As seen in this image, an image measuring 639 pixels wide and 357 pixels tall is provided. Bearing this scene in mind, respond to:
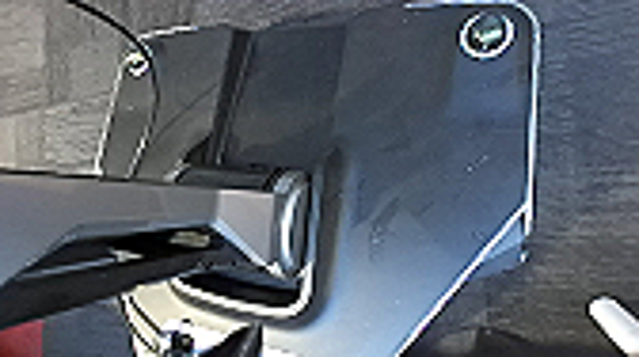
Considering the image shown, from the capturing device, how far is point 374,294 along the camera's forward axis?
0.379 meters

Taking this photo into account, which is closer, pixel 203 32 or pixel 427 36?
pixel 427 36

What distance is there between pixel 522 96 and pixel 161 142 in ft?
1.676

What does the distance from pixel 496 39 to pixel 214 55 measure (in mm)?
405

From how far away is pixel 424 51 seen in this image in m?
0.416

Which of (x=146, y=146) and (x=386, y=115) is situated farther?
(x=146, y=146)

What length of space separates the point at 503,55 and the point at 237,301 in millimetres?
437

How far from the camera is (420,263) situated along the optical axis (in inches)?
14.59

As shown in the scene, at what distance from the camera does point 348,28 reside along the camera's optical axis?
1.511 feet

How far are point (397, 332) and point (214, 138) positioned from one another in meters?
0.369

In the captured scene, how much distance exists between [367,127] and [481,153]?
13.5 cm

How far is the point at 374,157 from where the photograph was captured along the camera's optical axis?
411mm

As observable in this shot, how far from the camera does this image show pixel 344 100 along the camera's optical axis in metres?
0.441

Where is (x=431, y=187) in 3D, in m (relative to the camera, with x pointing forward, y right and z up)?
(0.382, 0.140, -0.007)

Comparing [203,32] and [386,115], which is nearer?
[386,115]

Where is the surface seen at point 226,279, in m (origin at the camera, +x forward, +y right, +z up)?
(0.457, -0.116, -0.135)

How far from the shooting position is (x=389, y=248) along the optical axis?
0.384 meters

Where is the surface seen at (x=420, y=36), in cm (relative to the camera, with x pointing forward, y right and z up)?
(42.1, 14.0, 18.5)

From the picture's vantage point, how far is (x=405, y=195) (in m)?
0.390

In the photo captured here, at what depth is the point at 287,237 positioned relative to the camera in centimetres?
36.8

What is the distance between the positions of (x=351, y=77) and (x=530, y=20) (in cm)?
21.3
